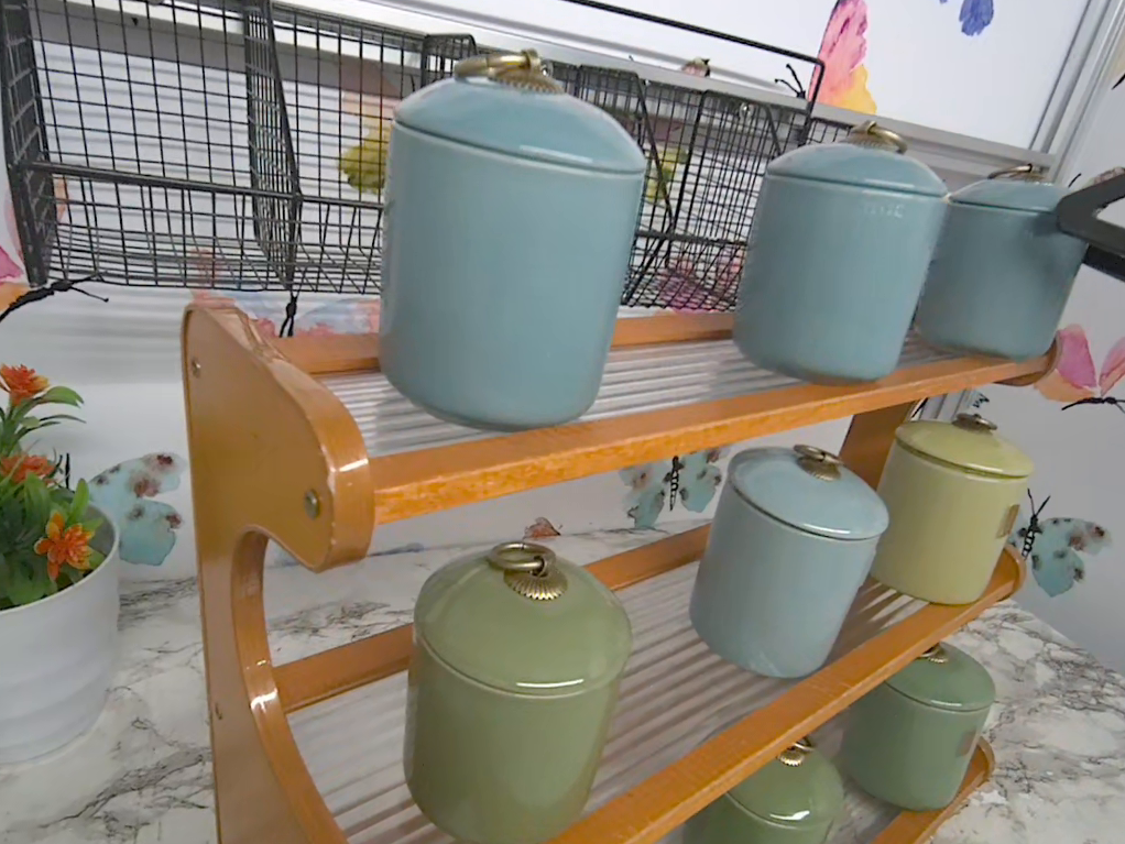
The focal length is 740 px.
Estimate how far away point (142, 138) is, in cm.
44.2
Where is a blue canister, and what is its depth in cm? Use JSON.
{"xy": [515, 170], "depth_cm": 18.8}
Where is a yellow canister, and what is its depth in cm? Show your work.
Position in the image: (956, 477)
Edges: (918, 598), (975, 415)
Size in the image = √((975 - 918)² + (598 - 415)²) = 192 px
Actual size ≈ 10.9 cm
Depth = focal length · actual size / size in the image = 740 · 10.9 / 192 = 42.0 cm
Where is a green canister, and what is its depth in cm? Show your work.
Position in the image: (523, 628)
Edges: (409, 684), (615, 706)
Size in the image = √((615 - 409)² + (706 - 684)²) = 207 px
Actual size ≈ 6.8 cm
Depth = focal length · actual size / size in the image = 740 · 6.8 / 207 = 24.3 cm
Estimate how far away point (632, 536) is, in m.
0.788
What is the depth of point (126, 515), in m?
0.563
